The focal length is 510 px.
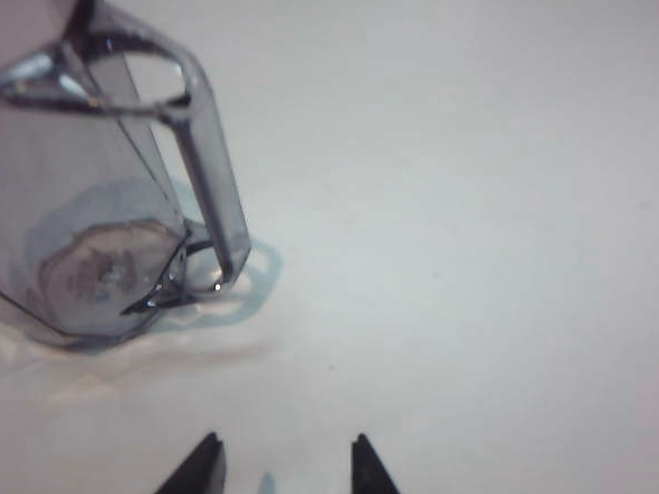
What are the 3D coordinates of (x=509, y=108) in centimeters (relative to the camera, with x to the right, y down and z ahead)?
(8.6, -6.6, 24.4)

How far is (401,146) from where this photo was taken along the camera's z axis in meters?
0.234

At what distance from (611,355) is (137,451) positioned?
0.493ft

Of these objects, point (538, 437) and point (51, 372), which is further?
point (51, 372)

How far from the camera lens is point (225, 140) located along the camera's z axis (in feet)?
0.817

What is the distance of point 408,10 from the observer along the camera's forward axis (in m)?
0.312

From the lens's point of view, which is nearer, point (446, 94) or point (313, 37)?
point (446, 94)

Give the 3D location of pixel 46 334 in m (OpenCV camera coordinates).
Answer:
(-0.102, 0.031, 0.186)

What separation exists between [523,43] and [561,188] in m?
0.111

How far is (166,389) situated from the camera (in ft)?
0.551

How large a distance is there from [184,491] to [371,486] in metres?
0.031

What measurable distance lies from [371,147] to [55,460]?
0.171 meters

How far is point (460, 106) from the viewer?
249 mm

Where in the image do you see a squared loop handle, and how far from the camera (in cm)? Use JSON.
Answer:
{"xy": [212, 177], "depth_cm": 13.2}

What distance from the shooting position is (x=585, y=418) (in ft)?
0.491

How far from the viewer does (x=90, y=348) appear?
0.181 meters

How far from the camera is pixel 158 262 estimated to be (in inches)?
7.95
